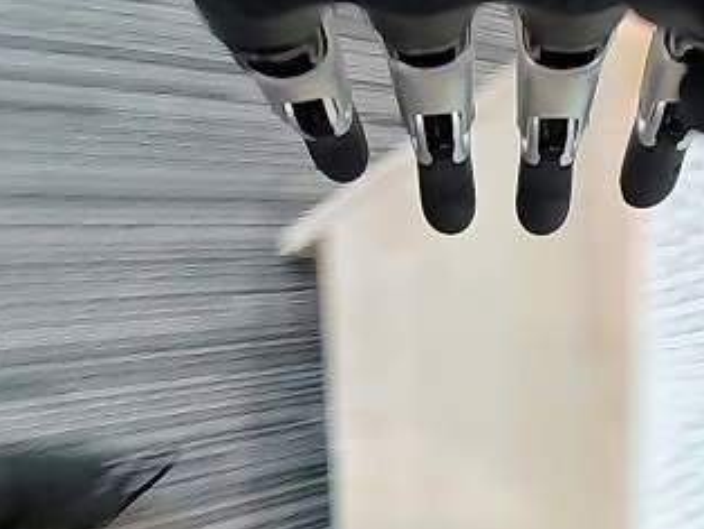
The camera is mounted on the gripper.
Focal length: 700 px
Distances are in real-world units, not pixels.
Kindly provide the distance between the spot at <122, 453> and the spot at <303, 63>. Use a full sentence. From the spot at <122, 453> to the spot at <303, 63> it is 0.548 metres.
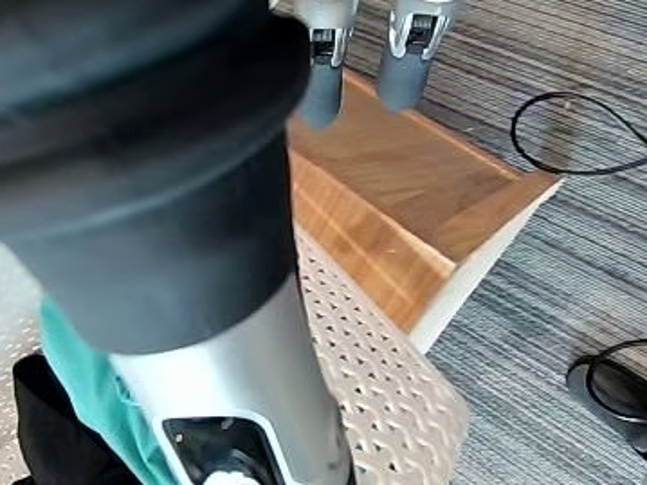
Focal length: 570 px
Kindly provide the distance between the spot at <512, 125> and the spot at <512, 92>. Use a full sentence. From the spot at <512, 125> to the spot at <512, 92> it is 0.037 metres.
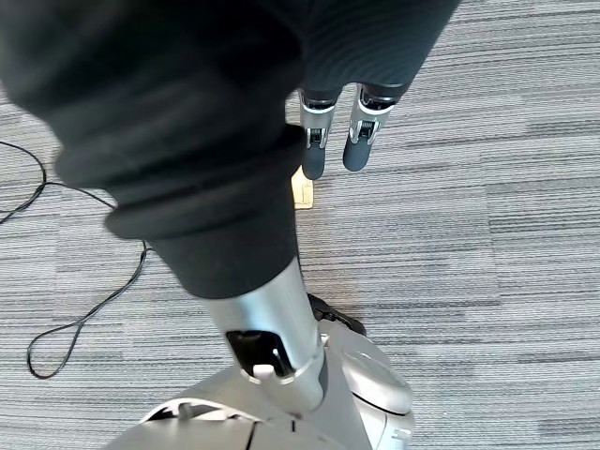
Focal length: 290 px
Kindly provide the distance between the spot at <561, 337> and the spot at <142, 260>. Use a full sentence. From the spot at <561, 337> to the spot at <142, 260> it is 0.817 metres.
